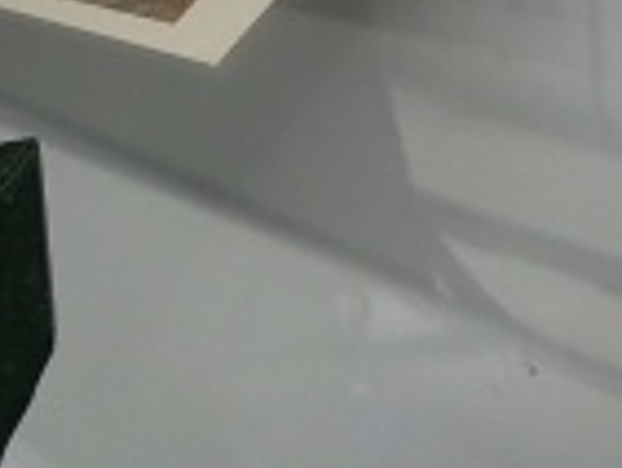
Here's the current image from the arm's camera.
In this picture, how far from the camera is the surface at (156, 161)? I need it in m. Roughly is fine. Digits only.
0.20
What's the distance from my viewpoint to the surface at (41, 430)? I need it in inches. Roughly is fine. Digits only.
7
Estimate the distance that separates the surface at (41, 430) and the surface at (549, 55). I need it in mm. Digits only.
117
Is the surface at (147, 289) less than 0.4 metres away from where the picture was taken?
Yep
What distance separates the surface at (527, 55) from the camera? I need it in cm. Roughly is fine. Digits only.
17
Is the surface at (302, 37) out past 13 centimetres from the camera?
Yep
